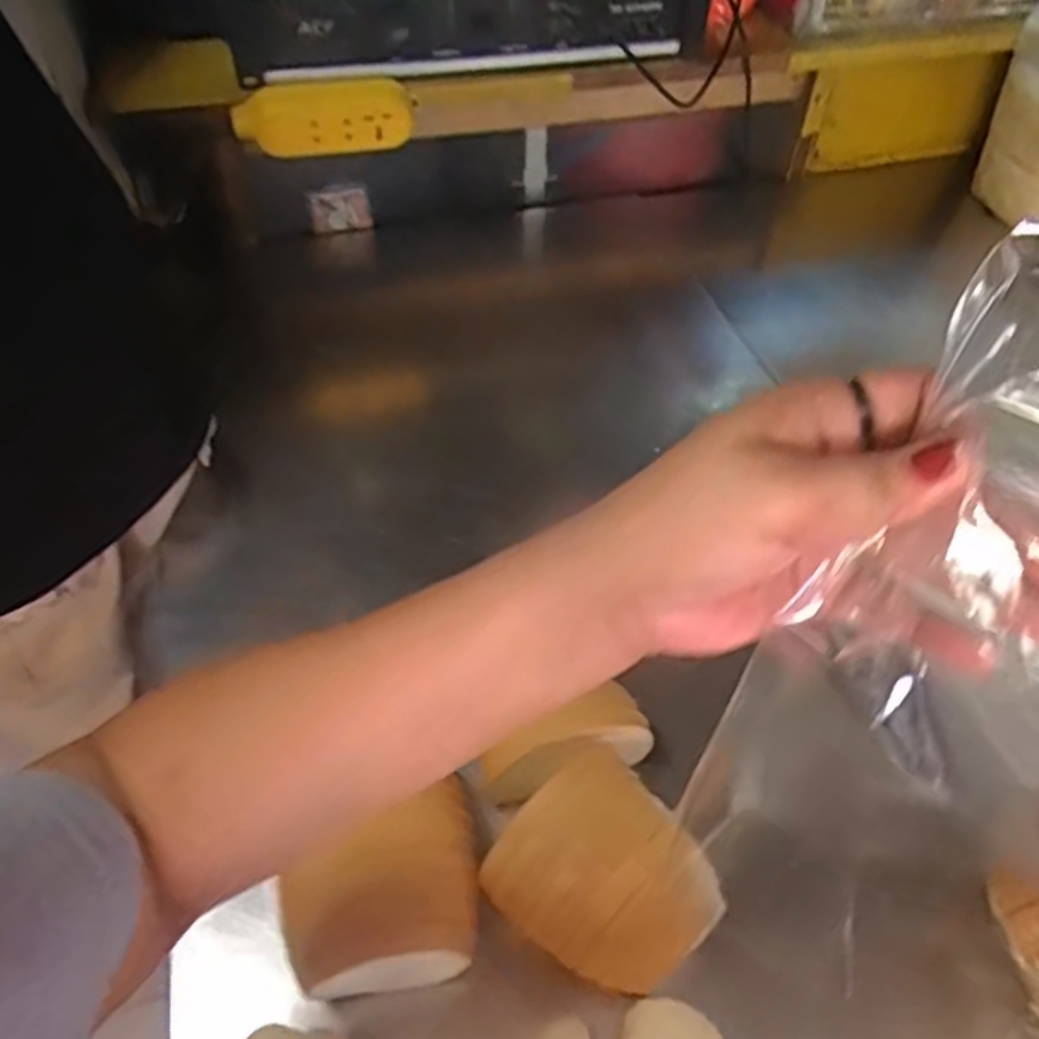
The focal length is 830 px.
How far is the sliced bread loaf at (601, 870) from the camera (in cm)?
49.0
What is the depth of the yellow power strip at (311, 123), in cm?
81.0
